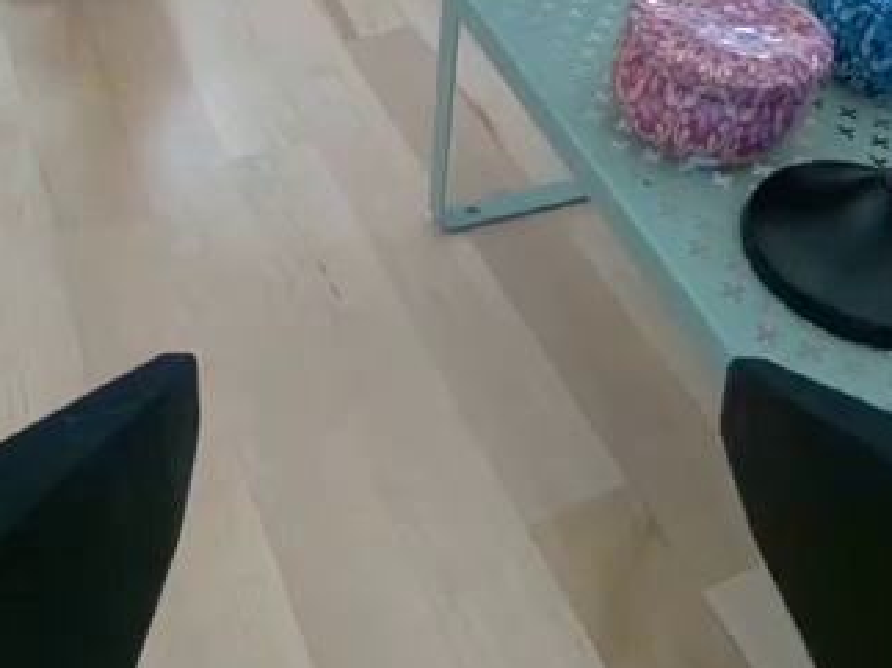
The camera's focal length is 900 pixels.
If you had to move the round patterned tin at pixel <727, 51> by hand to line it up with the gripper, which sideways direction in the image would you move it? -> Left
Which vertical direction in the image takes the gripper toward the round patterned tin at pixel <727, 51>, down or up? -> Up
